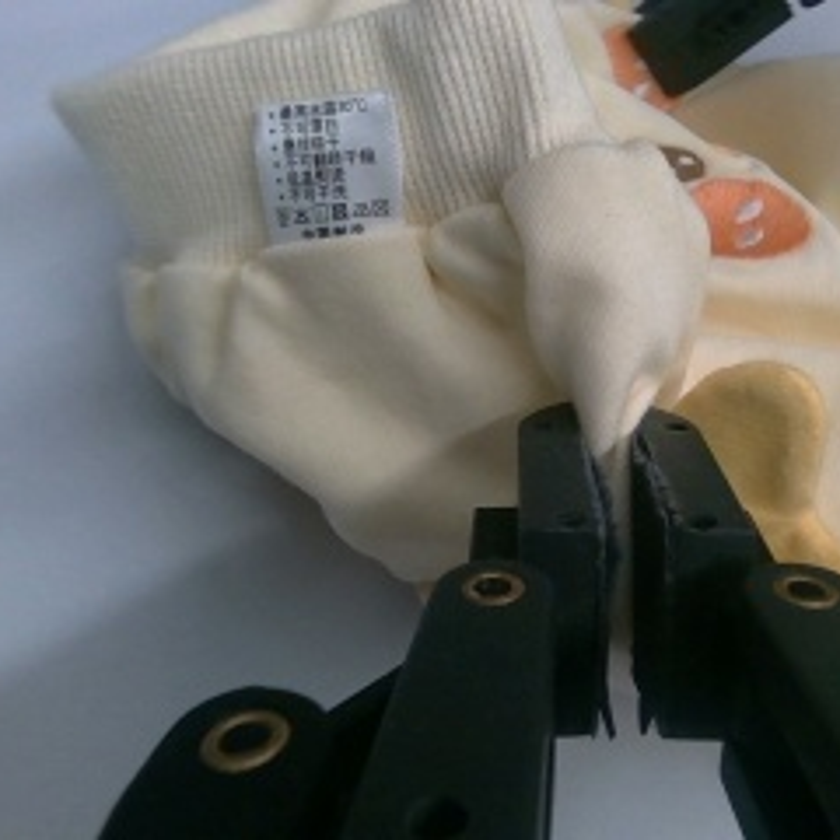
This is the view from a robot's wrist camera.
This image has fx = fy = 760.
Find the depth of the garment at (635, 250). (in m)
0.101 meters
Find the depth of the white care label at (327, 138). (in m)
0.109 meters
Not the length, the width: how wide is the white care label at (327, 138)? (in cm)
2.1 centimeters
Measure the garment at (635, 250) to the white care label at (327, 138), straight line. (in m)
0.048 meters
